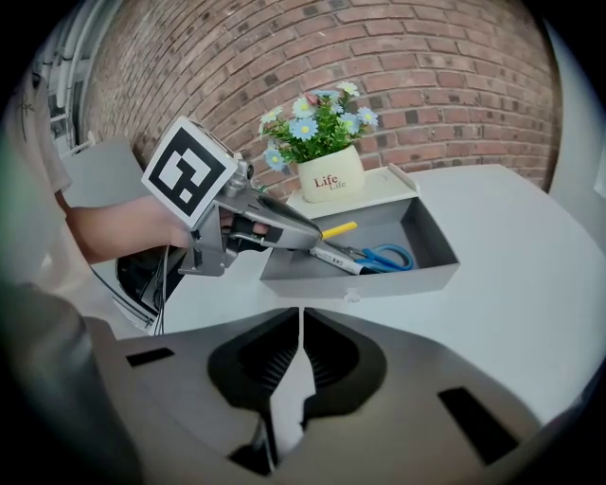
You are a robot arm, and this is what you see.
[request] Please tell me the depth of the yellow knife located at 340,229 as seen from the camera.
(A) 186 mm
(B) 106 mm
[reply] (A)
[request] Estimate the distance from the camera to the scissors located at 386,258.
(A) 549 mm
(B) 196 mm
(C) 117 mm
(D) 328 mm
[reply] (B)
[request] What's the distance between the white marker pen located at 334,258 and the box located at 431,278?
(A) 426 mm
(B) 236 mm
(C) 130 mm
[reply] (C)
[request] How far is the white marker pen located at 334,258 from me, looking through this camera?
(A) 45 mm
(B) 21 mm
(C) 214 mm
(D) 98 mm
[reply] (C)
